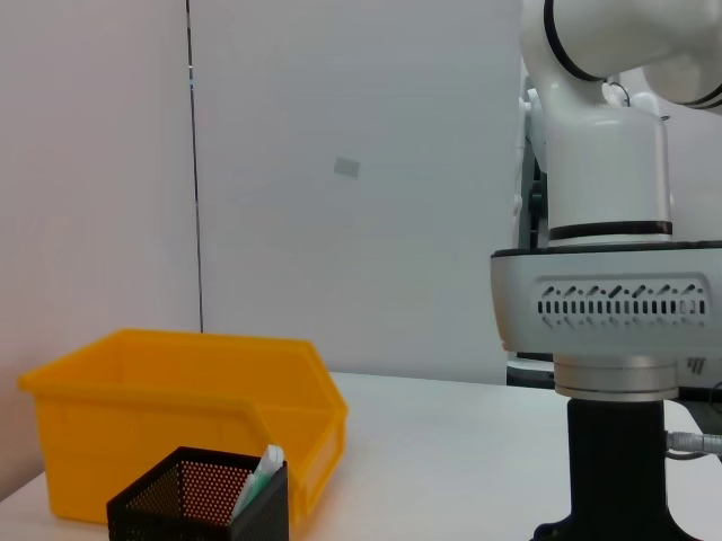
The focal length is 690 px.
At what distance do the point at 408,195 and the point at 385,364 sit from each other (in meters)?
0.22

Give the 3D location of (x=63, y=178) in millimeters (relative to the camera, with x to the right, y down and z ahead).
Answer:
(-268, -88, 642)

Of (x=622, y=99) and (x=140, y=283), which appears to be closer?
(x=140, y=283)

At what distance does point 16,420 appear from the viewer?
0.60m

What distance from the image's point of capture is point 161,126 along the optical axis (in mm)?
792

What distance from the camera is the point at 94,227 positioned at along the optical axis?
68.6 cm

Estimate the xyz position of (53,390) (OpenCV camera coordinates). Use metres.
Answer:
(-0.216, 0.085, 0.499)

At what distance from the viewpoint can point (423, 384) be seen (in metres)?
0.83

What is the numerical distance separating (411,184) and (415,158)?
0.102 ft

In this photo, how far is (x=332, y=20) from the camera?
0.81 m

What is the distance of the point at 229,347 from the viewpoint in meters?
0.60

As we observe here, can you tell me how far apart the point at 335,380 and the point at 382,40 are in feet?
1.35

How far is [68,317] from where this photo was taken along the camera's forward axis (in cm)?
65.9

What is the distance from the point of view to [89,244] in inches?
26.83

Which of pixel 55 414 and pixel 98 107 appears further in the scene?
pixel 98 107

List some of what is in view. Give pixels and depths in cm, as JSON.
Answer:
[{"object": "trash can", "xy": [181, 413], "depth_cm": 48.1}, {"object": "pen holder", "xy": [202, 500], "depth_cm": 41.6}]

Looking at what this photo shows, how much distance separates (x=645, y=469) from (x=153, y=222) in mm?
602

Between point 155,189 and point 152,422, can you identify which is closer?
point 152,422
